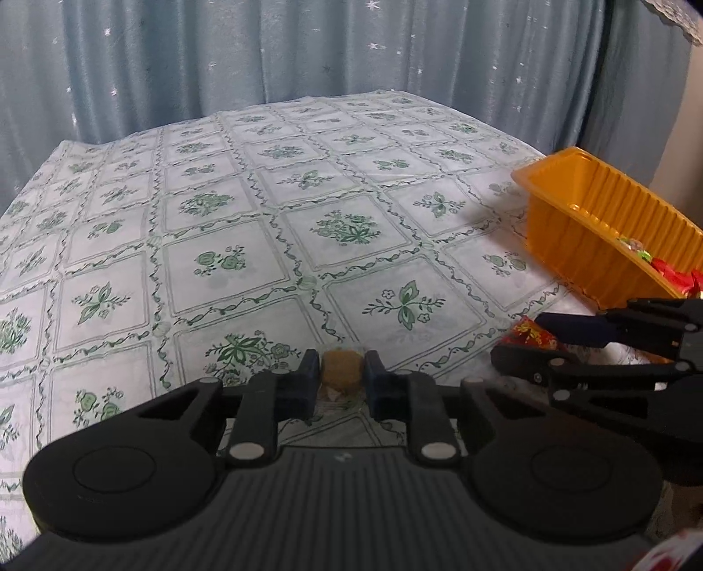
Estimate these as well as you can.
> Estimate how far from the lens the spot at pixel 246,92 is. Reply in plain English.
It's about 54.8 centimetres away.
> What's the depth of the spot at pixel 231,479 in this frame? Reply in plain English.
5.1 centimetres.
> What's the distance to the spot at pixel 275,68 from the camera position? Reply in plain English.
Roughly 55.8 centimetres.
> What distance separates the spot at pixel 529,99 from the camera? Reply in plain English.
Its depth is about 96.2 centimetres.
> Estimate the distance that separates the spot at pixel 125,286 and the spot at pixel 231,479. Reply in plain English.
Best guess: 21.3 centimetres.
> distance from camera to the spot at pixel 125,286? Reply in plain English.
That's 20.7 centimetres.
> How far away from the viewer does the spot at pixel 545,463 sit? Reply in plain English.
4.9 centimetres, roughly.
> What's the camera's distance to the spot at pixel 168,45? Reply in plain English.
It's 46.4 centimetres away.
